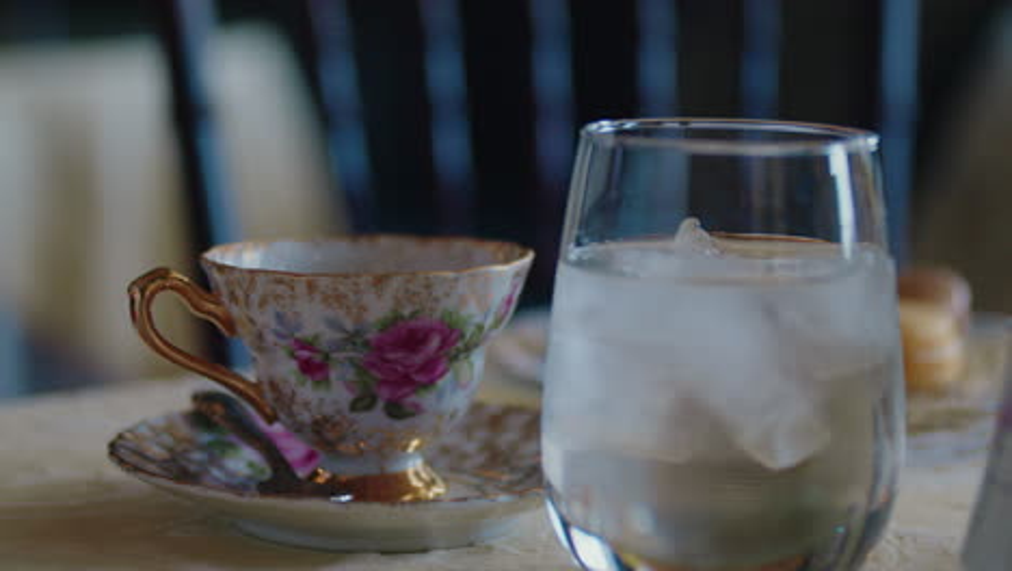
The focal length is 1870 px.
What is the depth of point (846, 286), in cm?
43.9
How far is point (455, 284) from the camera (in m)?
0.521
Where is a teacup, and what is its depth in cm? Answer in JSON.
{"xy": [351, 344], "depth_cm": 52.1}
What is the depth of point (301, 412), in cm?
53.4
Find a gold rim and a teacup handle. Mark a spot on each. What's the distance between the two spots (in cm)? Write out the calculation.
Gold rim: pixel (405, 238), depth ≈ 58.6 cm
Teacup handle: pixel (200, 310), depth ≈ 53.6 cm
Gap across the image ≈ 6.0 cm
Depth gap = 58.6 - 53.6 = 5.0 cm
Distance = √(gap across the image² + depth gap²) = √(6.0² + 5.0²) = 7.8 cm
